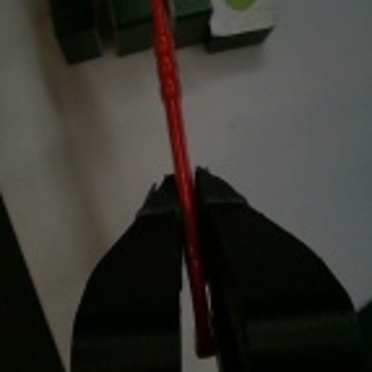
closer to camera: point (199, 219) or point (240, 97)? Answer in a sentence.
That would be point (199, 219).
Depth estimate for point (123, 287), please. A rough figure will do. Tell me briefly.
Looks like 3 in.
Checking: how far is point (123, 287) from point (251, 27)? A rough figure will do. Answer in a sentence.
The distance is about 7 in.
